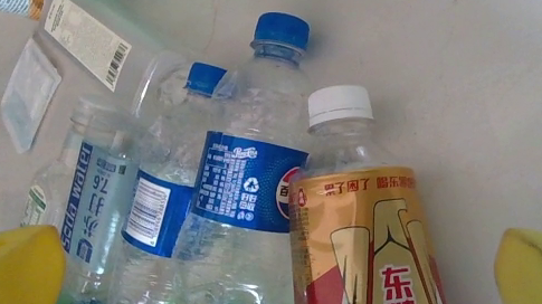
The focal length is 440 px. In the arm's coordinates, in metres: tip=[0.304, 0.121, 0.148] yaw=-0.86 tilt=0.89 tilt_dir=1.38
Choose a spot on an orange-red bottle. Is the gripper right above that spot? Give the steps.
Orange-red bottle: pixel (377, 273)
Spot straight below the gripper: (459, 212)
Error right in the image ≈ -0.016 m
Error up in the image ≈ -0.019 m
Image right, in the arm's axes = (cos(yaw), sin(yaw)) = (cos(-0.86), sin(-0.86)) = (0.652, -0.758)
Image up, in the arm's axes = (-sin(yaw), cos(yaw)) = (0.758, 0.652)
Move = error right × image right + error up × image up = -0.016 × (0.652, -0.758) + (-0.019) × (0.758, 0.652) = (-0.025, 0.000) m
Goal = tip + move = (0.304, 0.121) + (-0.025, 0.000) = (0.279, 0.121) m
Distance to move = √((-0.025)² + 0.000²) = 0.025 m
Lined up (within 0.02 m)? 0.025 ≥ 0.02, so no
